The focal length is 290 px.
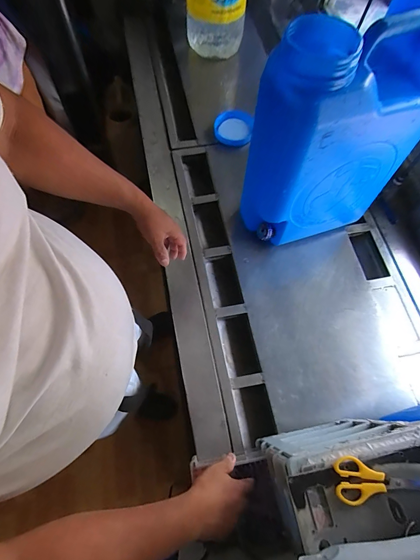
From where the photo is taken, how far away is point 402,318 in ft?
2.52

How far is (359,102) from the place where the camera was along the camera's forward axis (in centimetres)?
52.4

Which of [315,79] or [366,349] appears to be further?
[366,349]

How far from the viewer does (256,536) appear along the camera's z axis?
0.45 metres

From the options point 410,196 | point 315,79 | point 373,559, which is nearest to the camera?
point 373,559

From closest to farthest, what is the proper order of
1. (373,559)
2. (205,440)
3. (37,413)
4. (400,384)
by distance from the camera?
(37,413), (373,559), (205,440), (400,384)

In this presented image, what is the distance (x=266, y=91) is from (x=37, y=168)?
402 millimetres

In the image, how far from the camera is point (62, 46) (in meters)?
1.31

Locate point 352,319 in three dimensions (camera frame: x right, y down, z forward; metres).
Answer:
(0.364, 0.112, 0.747)

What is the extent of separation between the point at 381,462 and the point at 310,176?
0.50 metres

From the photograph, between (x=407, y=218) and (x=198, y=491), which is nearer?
(x=198, y=491)

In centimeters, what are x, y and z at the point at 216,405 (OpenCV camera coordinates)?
(1.5, 29.0, 62.9)

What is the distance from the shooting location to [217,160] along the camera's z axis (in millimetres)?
993

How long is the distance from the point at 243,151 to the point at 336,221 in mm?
386

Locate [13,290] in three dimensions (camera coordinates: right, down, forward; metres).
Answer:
(-0.159, 0.011, 0.233)

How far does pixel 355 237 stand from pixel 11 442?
93.6 centimetres

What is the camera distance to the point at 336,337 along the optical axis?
0.72 meters

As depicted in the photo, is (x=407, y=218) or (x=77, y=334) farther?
(x=407, y=218)

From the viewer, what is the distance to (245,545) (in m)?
0.45

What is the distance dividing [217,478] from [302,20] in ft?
2.44

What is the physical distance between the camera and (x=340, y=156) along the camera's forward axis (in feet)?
1.94

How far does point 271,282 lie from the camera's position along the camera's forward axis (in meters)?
0.79

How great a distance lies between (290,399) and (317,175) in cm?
48.5
